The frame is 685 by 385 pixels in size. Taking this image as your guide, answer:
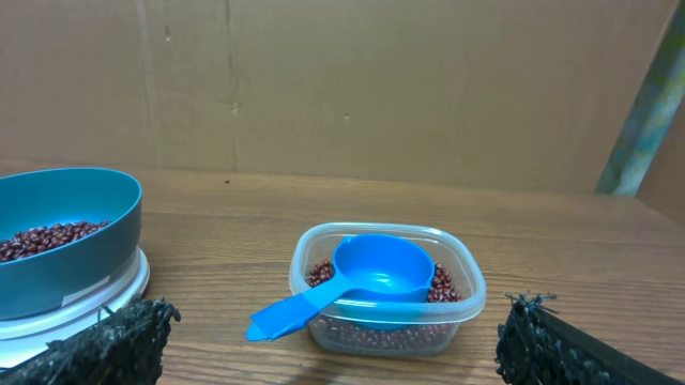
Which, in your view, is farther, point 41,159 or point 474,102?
point 41,159

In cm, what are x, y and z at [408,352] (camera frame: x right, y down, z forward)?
(5.8, 13.5, 28.8)

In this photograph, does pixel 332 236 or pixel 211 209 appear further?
pixel 211 209

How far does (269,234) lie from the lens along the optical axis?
454mm

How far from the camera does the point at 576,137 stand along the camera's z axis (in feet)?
1.954

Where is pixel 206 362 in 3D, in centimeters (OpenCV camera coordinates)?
(-10.9, 14.0, 28.1)

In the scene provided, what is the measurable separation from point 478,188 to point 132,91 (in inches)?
24.56

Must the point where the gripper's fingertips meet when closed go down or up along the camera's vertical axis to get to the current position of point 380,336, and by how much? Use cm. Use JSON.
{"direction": "down", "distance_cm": 8.0}

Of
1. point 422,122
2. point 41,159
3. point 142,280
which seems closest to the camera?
point 142,280

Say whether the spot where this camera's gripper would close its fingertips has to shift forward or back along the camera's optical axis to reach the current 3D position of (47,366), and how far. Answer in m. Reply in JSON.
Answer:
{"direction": "back", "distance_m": 0.037}

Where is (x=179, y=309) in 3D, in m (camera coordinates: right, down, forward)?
(-0.153, 0.114, 0.330)

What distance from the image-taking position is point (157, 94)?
22.87 inches

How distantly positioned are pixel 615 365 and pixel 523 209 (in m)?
0.561

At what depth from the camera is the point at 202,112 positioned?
0.592m

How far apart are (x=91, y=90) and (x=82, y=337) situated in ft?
2.177

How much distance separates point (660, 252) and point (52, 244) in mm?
719

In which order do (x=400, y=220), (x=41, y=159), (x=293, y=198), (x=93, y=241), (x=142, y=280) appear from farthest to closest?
(x=41, y=159) → (x=293, y=198) → (x=400, y=220) → (x=142, y=280) → (x=93, y=241)

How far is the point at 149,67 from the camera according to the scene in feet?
1.850

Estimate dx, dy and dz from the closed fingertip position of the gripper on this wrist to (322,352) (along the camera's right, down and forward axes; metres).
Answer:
(-0.014, 0.104, 0.202)

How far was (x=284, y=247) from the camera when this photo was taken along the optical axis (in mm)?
431

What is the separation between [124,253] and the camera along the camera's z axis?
1.002 ft

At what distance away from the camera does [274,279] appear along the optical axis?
1.236ft

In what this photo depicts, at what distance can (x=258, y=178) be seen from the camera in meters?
0.614

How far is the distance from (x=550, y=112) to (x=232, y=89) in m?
0.533

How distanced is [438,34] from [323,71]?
0.186 m

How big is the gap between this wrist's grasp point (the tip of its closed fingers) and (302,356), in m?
0.225

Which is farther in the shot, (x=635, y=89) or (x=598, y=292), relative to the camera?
(x=635, y=89)
